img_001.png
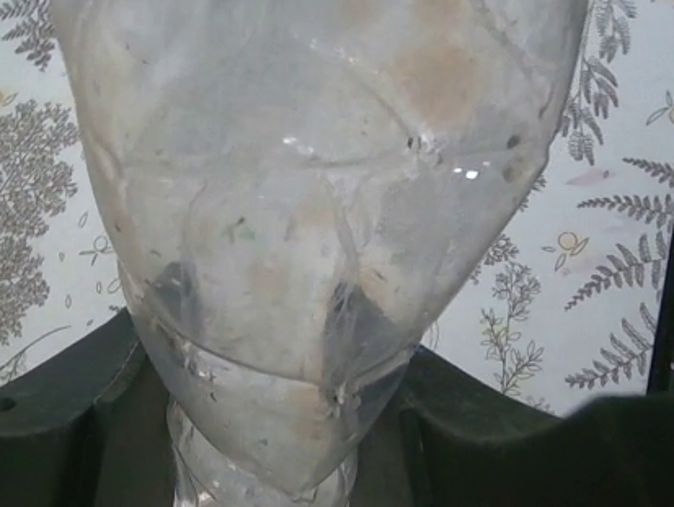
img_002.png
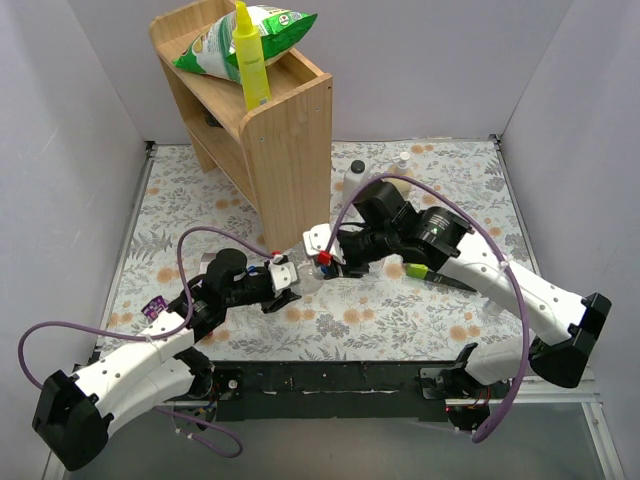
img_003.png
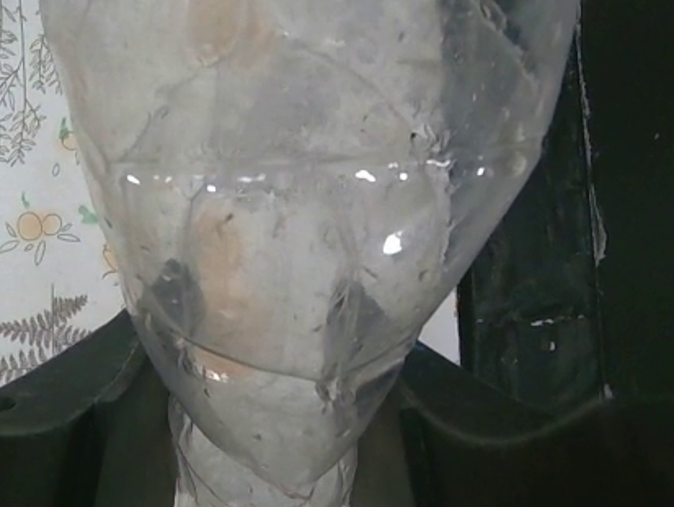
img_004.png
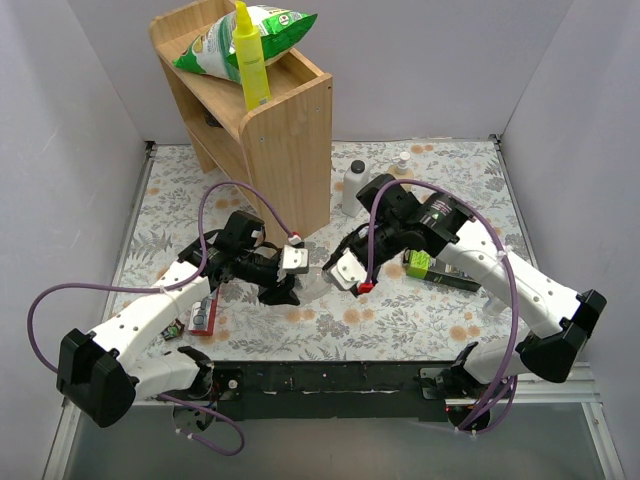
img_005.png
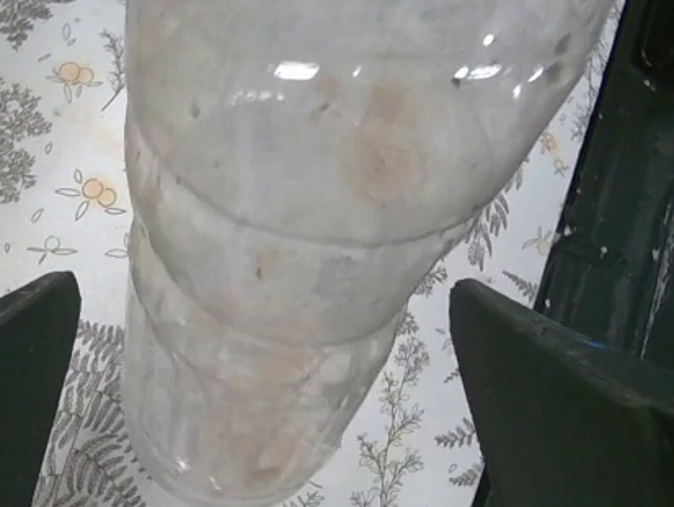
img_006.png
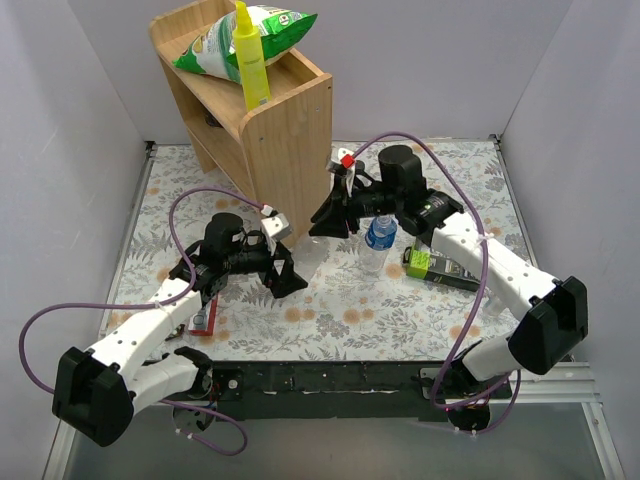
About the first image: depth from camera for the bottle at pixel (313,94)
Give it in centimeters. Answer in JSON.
{"value_cm": 6.6}
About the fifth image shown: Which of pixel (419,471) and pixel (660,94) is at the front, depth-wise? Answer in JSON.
{"value": "pixel (419,471)"}
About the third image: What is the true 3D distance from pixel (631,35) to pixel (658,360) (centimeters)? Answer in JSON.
{"value_cm": 16.2}
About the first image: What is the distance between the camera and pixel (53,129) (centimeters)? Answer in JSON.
{"value_cm": 29.8}
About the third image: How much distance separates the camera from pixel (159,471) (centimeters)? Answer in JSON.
{"value_cm": 11.0}
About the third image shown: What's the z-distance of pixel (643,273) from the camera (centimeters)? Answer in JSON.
{"value_cm": 32.9}
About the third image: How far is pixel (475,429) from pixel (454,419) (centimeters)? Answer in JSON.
{"value_cm": 0.4}
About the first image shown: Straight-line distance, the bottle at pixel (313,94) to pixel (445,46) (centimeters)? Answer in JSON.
{"value_cm": 1.5}
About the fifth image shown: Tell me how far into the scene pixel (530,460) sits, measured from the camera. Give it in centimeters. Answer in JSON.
{"value_cm": 11.1}
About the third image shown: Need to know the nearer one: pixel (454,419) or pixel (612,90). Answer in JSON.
{"value": "pixel (454,419)"}
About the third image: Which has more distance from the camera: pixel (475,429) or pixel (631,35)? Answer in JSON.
{"value": "pixel (631,35)"}
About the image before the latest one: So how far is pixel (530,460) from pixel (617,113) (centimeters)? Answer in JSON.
{"value_cm": 35.1}
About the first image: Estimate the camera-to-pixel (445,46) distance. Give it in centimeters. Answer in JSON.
{"value_cm": 6.7}
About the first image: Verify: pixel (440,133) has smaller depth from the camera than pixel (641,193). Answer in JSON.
{"value": true}
